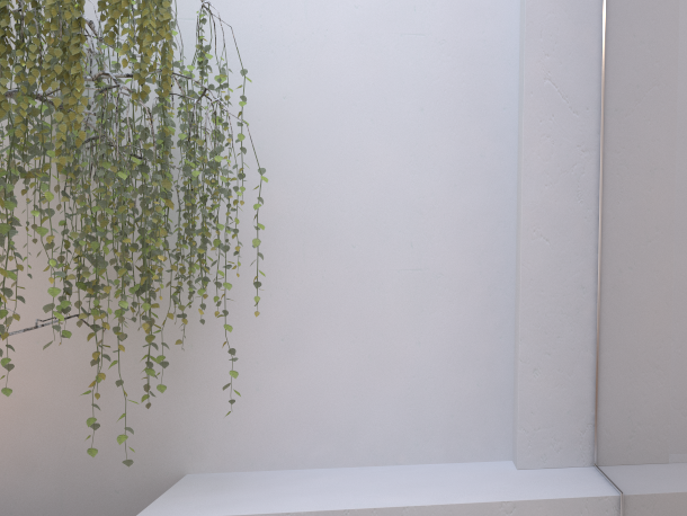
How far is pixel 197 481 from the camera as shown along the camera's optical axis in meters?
3.58

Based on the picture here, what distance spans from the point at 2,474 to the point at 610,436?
6.88 ft

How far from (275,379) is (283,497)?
59 centimetres

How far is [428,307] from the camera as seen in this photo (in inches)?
145

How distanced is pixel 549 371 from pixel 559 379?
1.9 inches

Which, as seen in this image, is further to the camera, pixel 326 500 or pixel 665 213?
pixel 326 500

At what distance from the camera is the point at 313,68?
373cm

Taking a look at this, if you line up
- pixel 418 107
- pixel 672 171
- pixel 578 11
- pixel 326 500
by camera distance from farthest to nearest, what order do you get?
pixel 418 107 > pixel 578 11 > pixel 326 500 > pixel 672 171

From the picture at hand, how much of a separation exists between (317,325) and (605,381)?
1.10 meters

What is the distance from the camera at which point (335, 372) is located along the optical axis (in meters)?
3.70

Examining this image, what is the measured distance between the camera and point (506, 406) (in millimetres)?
3649

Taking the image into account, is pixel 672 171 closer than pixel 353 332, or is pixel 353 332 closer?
pixel 672 171

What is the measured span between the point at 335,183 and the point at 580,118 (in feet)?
3.05

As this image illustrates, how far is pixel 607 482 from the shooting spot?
10.3 ft

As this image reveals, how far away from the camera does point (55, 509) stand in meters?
3.76

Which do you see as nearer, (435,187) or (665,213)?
(665,213)

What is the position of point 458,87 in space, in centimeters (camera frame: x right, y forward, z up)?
(41, 369, 65)

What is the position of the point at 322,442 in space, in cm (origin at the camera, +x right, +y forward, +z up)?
(-7, 370, -68)

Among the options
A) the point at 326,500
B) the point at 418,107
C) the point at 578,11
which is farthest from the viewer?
the point at 418,107

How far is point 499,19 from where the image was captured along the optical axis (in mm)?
3690

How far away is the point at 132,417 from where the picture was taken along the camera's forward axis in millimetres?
3747

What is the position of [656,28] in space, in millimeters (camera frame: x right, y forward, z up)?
(848, 2640, 667)

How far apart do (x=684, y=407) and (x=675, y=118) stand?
0.76 meters
